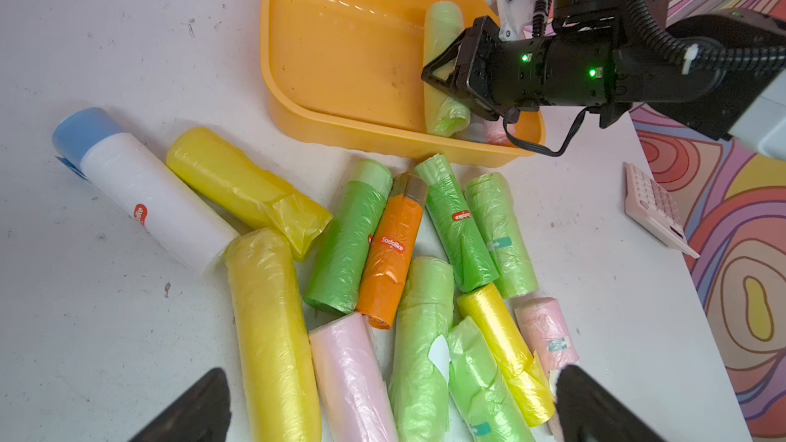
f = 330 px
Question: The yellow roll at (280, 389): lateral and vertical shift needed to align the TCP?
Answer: 7.8 cm left / 13.4 cm down.

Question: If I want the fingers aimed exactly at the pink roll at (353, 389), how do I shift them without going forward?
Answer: 2.8 cm left / 15.1 cm down.

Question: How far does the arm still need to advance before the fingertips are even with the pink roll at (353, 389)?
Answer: ~10.5 cm.

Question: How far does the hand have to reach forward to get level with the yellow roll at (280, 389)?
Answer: ~9.3 cm.

